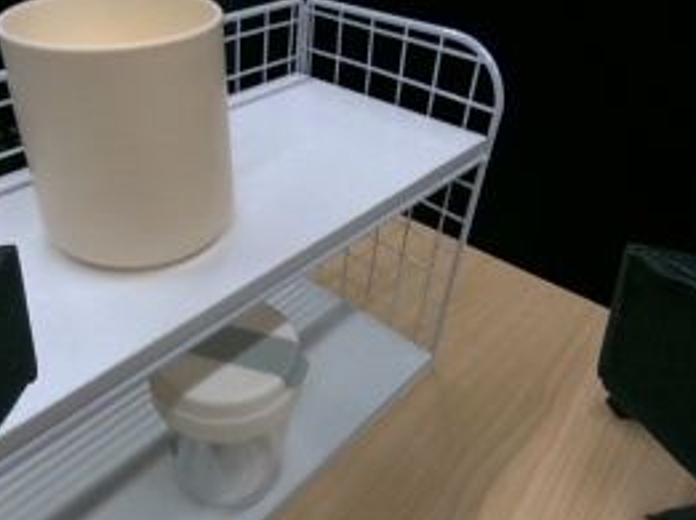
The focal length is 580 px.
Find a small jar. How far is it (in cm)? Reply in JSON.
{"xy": [228, 420], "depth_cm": 28.0}
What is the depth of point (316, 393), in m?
0.42
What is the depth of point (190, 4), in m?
0.23
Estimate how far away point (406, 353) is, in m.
0.46
